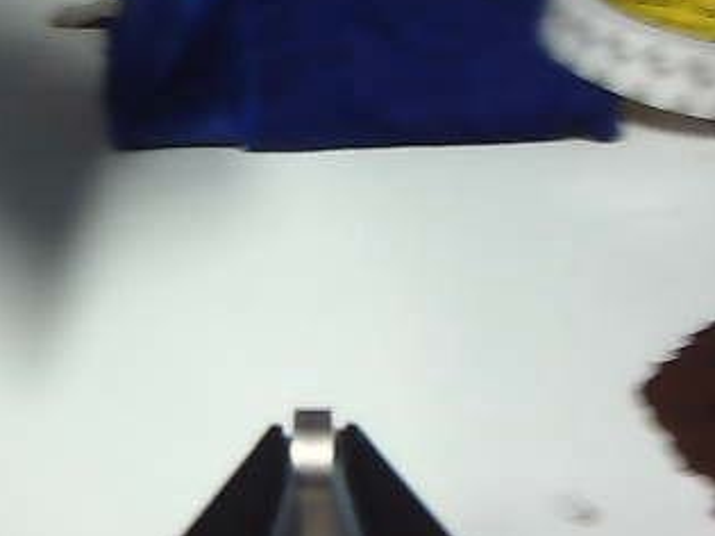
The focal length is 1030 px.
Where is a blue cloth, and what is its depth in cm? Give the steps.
Position in the image: (396, 48)
Edge pixels: (110, 57), (539, 44)
Size in pixels = sqrt((539 - 110)^2 + (57 - 44)^2) = 429 px
Real size ≈ 19.7 cm
Depth = focal length * real size / size in pixels = 1030 * 19.7 / 429 = 47.3 cm
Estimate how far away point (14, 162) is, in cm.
42.0
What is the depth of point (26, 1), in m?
0.573
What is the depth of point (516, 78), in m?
0.418
